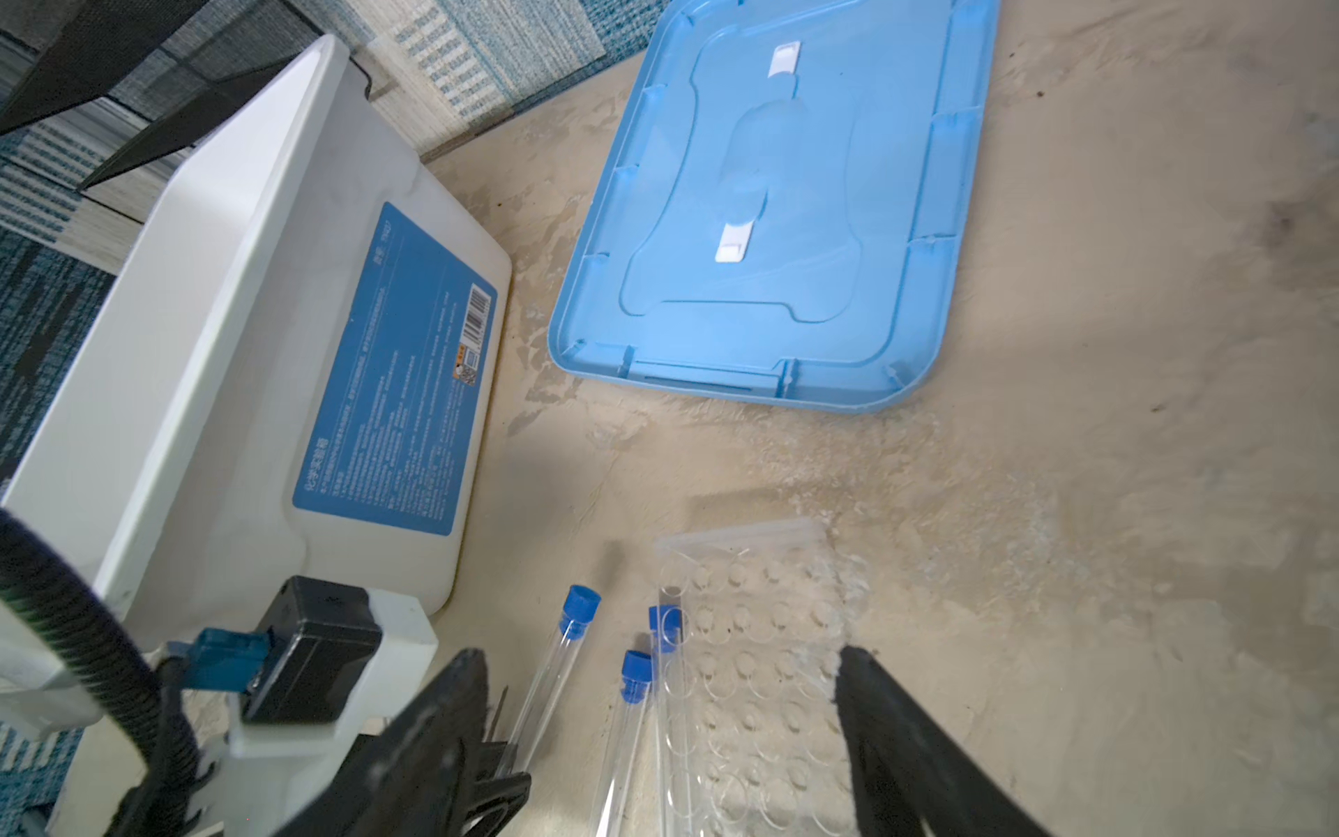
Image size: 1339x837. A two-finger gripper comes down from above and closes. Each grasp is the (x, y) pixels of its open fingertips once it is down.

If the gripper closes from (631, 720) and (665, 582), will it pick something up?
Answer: Yes

